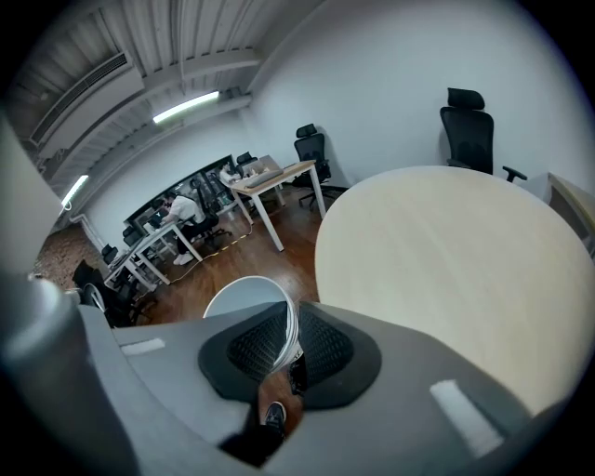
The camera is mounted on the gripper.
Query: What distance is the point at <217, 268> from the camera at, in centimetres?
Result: About 155.2 centimetres.
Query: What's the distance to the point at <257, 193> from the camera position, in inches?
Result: About 43.9 inches.
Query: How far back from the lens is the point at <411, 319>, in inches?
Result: About 5.3 inches.
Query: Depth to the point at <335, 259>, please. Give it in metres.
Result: About 0.265 metres.
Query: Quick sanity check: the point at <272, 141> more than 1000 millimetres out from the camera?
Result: Yes.
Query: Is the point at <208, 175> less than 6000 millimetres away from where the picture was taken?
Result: Yes.
